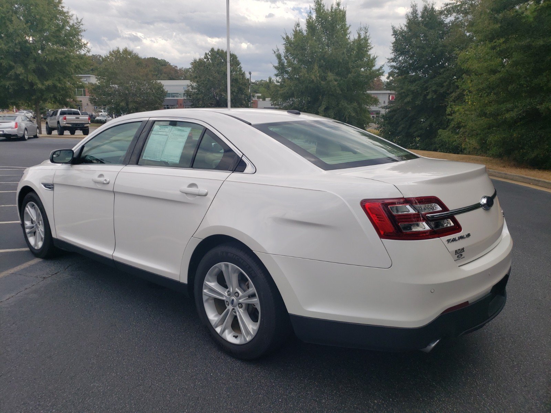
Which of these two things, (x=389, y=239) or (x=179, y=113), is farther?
(x=179, y=113)

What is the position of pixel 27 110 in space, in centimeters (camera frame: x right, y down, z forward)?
(-4250, -1643, 7950)

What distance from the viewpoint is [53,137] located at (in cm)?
3034

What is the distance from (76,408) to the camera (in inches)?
99.7

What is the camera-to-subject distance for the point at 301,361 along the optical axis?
3.04m

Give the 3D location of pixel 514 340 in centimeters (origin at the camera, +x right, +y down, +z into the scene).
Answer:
(169, 95, 328)

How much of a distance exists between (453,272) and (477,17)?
18.2 metres

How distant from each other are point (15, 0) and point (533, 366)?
1490 inches

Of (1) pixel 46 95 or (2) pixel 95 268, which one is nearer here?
(2) pixel 95 268

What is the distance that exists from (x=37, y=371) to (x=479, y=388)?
8.80 feet

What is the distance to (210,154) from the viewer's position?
11.0 feet

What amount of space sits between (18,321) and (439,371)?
3118 millimetres

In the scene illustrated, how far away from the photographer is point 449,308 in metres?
2.44

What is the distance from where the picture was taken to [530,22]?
1376 cm

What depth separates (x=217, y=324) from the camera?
3.15m

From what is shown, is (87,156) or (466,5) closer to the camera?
(87,156)

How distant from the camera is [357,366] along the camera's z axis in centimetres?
298

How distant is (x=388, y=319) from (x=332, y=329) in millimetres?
330

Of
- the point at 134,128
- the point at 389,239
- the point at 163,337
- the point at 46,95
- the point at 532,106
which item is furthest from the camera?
the point at 46,95

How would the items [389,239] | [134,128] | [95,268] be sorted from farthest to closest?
[95,268] > [134,128] > [389,239]

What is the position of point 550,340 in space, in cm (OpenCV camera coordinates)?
(195, 95, 329)

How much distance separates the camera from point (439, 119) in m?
36.9

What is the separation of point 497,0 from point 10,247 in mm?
15127
